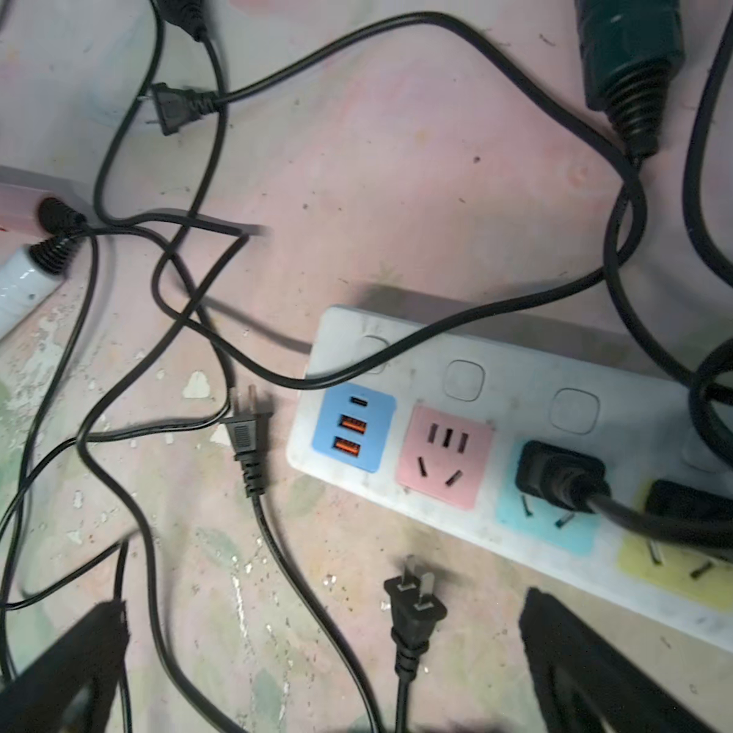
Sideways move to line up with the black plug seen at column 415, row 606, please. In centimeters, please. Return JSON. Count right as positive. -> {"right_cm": 4.5}
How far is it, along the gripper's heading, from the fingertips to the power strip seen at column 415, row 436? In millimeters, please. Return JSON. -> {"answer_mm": 89}
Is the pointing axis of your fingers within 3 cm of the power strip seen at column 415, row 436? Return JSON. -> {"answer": false}
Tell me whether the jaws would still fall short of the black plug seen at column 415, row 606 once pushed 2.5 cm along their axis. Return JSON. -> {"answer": true}
